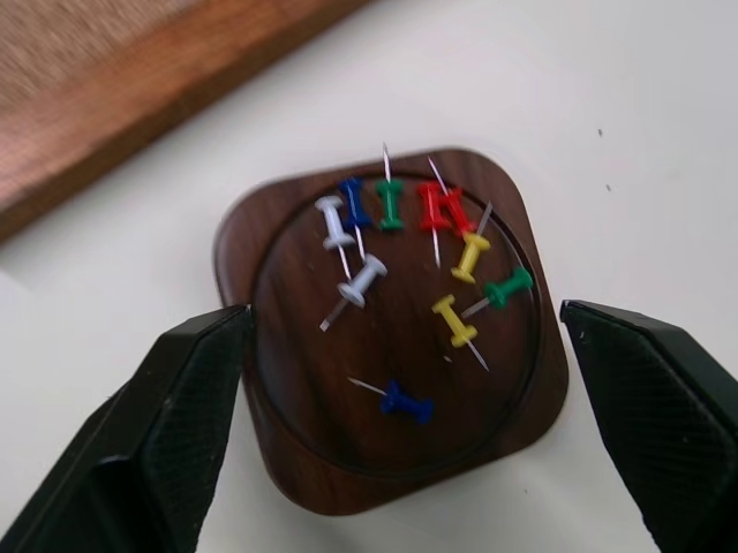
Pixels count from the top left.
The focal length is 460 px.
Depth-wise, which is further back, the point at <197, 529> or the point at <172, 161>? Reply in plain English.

The point at <172, 161> is the more distant one.

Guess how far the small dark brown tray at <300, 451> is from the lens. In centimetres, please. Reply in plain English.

Roughly 11.9 centimeters.

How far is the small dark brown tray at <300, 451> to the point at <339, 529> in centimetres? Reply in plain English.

The distance is about 2.9 centimeters.

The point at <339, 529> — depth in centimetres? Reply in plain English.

Looks like 12.8 centimeters.

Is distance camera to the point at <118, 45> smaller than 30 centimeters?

Yes.

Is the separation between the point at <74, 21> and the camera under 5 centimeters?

No.

